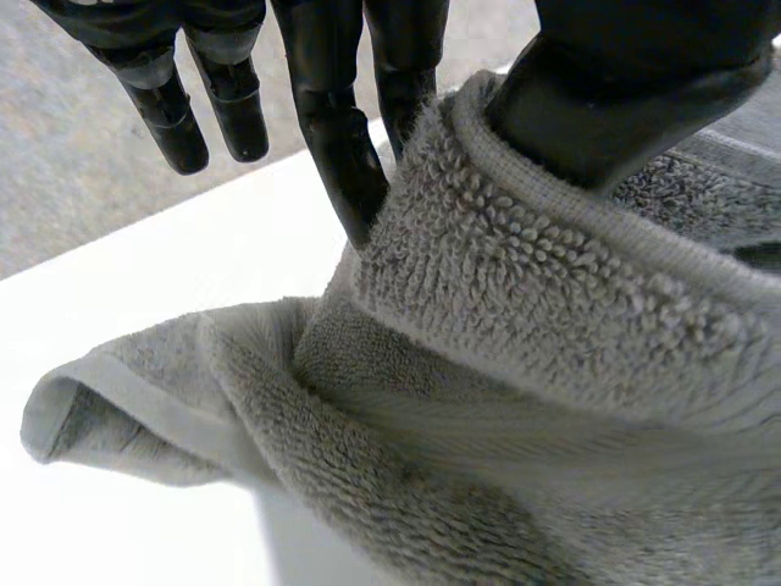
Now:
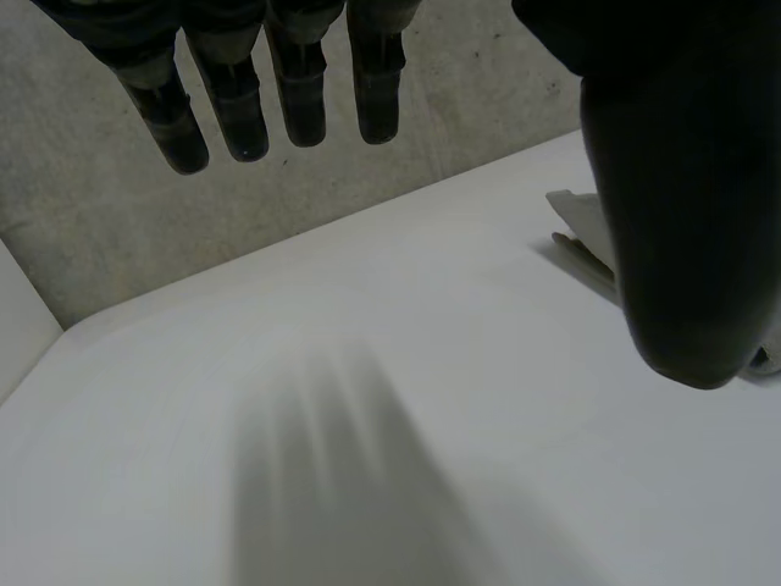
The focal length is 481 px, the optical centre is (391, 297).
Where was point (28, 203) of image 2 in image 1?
out of view
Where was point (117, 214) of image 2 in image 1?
out of view
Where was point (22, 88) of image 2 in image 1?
out of view
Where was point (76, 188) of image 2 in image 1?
out of view
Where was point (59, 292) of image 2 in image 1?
out of view
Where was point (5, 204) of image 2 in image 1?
out of view
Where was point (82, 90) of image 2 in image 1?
out of view
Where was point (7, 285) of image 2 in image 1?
out of view
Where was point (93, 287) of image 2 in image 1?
out of view
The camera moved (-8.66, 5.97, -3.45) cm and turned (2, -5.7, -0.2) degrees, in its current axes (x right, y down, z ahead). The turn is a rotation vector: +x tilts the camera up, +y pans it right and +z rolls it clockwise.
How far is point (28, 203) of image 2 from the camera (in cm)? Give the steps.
In image 1: out of view, so can't triangulate
Estimated depth ≈ 59.8 cm
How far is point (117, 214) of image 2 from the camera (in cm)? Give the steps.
In image 1: out of view, so can't triangulate
Estimated depth ≈ 63.5 cm
